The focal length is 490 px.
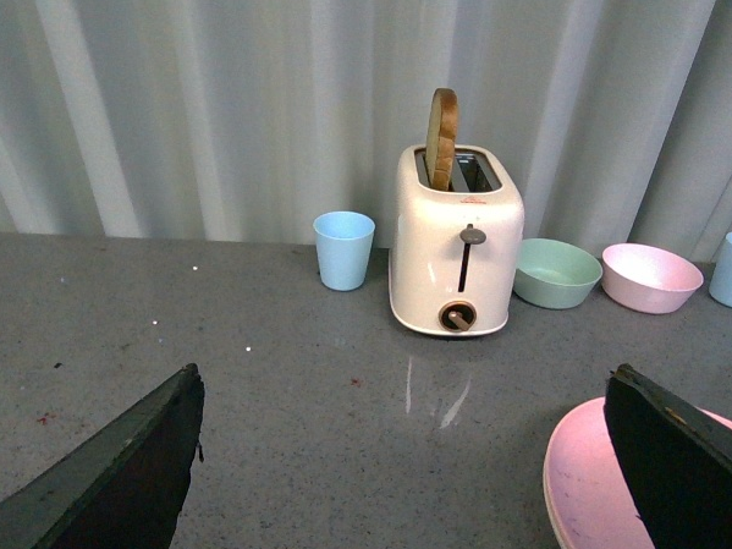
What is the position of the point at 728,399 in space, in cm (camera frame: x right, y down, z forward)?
(37.6, 12.9, 50.5)

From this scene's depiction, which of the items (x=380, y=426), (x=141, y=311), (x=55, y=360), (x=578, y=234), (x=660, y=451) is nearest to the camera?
(x=660, y=451)

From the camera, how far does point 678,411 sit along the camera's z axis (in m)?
0.08

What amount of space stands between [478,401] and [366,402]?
0.11 m

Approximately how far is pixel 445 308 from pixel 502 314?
0.243 feet

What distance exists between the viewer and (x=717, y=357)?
563 millimetres

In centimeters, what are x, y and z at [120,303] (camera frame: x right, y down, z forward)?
(-30.4, 3.6, 59.6)

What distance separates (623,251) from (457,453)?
1.453 ft

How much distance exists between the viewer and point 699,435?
0.08 m

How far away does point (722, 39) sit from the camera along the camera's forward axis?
58.8 cm

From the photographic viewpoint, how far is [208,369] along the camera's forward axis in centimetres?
50.5

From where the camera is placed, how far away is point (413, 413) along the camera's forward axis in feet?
1.53

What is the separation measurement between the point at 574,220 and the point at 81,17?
28.10 inches

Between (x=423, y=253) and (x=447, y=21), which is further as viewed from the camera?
(x=447, y=21)

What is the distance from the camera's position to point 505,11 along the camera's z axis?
0.60 metres

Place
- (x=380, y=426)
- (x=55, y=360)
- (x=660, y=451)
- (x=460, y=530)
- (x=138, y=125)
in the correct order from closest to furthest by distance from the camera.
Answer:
(x=660, y=451) → (x=460, y=530) → (x=380, y=426) → (x=55, y=360) → (x=138, y=125)

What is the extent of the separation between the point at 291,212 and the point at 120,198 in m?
0.25

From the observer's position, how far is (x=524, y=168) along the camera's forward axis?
0.69 meters

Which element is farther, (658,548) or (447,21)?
(447,21)

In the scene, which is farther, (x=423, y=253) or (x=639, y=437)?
(x=423, y=253)

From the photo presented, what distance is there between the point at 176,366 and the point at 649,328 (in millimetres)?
560

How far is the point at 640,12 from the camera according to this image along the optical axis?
22.99 inches

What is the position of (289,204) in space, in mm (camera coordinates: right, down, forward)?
(-115, -104, 728)
